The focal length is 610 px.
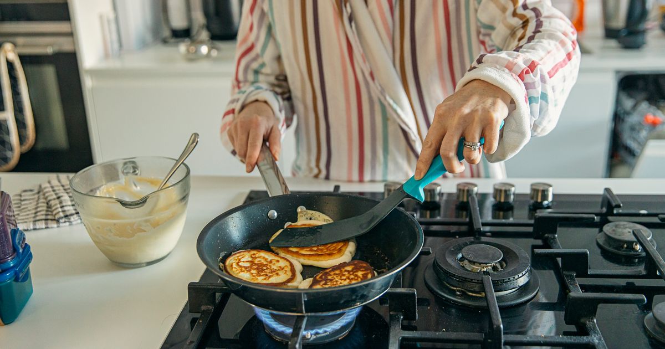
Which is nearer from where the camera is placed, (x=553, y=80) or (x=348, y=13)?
(x=553, y=80)

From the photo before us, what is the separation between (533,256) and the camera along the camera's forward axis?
33.1 inches

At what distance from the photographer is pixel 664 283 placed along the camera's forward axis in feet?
2.52

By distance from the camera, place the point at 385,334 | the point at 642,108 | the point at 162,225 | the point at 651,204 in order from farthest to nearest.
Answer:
1. the point at 642,108
2. the point at 651,204
3. the point at 162,225
4. the point at 385,334

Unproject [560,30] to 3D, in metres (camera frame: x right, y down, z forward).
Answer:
(0.34, -0.21, 0.91)

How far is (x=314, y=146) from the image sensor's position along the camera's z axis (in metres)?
1.29

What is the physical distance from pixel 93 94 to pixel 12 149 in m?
0.38

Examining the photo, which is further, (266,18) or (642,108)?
(642,108)

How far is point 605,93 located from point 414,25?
1.16 m

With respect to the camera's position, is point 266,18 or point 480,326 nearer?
point 480,326

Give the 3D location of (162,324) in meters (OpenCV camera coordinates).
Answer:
(-0.21, 0.18, 0.74)

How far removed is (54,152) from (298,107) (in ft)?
4.87

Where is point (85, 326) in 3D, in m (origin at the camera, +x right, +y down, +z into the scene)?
(-0.30, 0.19, 0.75)

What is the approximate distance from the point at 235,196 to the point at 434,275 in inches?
18.0

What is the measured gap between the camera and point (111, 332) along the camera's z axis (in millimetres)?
731

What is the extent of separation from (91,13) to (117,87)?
291 mm

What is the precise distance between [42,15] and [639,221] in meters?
2.02

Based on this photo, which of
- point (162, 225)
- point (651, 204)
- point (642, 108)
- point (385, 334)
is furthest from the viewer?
point (642, 108)

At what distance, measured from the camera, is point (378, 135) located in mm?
1238

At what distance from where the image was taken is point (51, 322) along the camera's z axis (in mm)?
753

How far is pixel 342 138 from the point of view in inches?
49.7

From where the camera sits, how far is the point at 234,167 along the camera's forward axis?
2.25 metres

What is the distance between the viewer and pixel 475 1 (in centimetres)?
106
